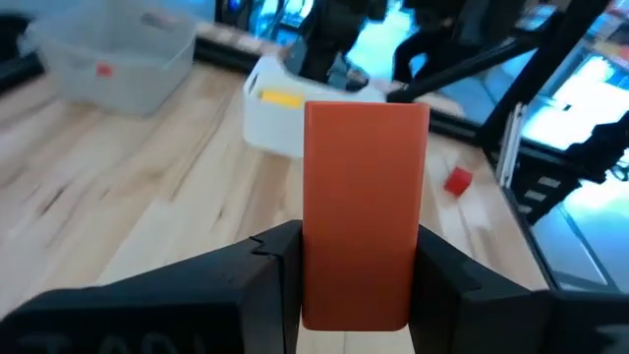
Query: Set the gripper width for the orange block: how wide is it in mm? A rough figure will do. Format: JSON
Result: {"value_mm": 31}
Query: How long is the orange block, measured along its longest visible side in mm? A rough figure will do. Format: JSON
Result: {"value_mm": 64}
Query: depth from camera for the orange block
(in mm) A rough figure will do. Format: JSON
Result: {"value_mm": 83}
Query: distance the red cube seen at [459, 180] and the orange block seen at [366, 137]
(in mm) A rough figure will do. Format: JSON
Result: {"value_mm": 463}
